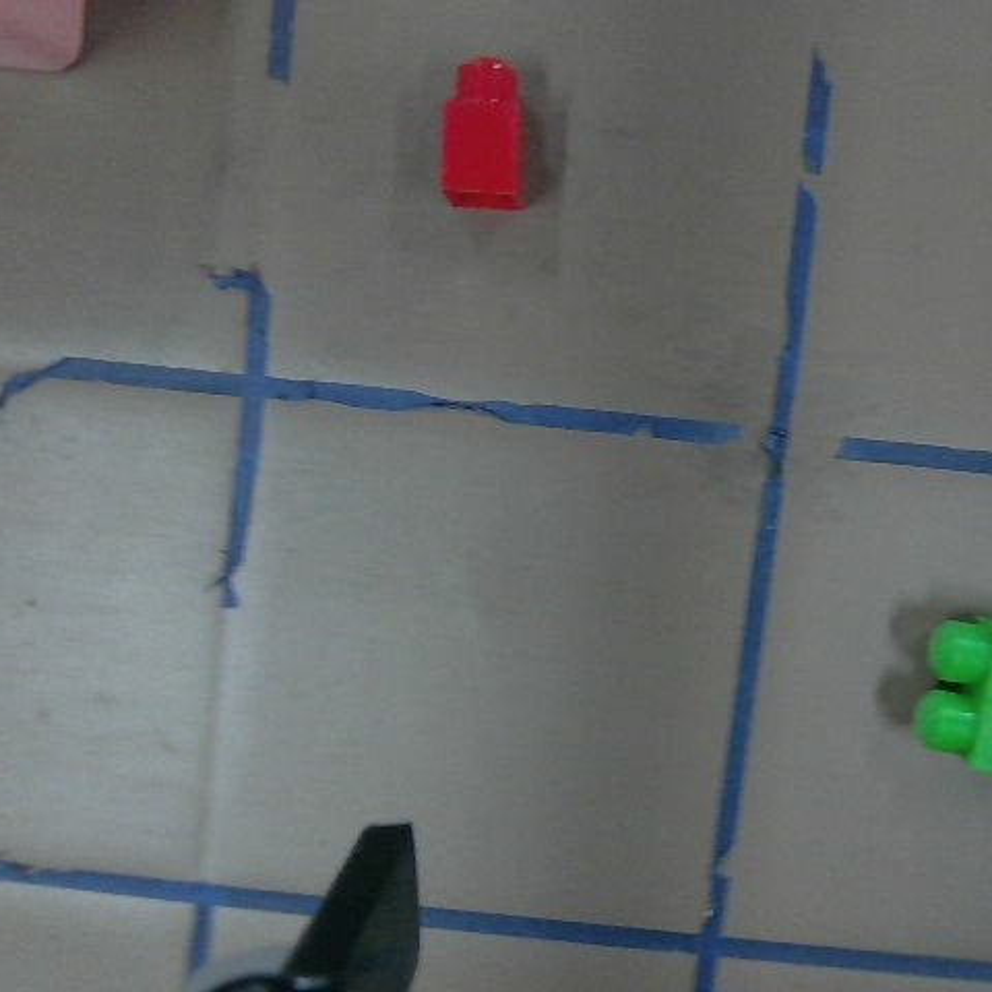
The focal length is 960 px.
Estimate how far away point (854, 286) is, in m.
0.431
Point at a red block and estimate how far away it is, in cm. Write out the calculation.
Pixel: (484, 114)
Edge pixels: (481, 58), (481, 207)
Apparent size = 207 - 58 = 149 px
Actual size ≈ 6.1 cm
Depth = focal length · actual size / apparent size = 960 · 6.1 / 149 = 39.3 cm
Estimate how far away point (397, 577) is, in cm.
44.3
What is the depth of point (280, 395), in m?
0.436
